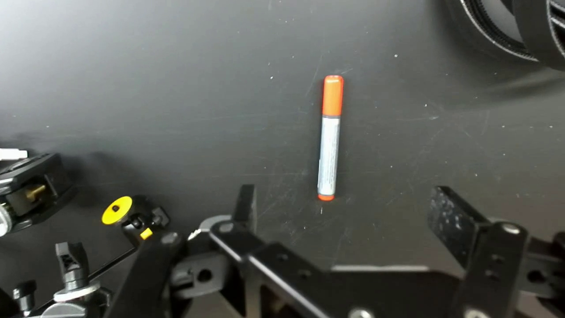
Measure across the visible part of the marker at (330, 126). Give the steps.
Real size: about 13.1 cm
Edge pixels: (325, 200), (334, 75)
Apparent size = sqrt((334 - 325)^2 + (200 - 75)^2) = 125 px
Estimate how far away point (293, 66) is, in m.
0.314
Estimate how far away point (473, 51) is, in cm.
30.9
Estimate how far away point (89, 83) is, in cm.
31.9
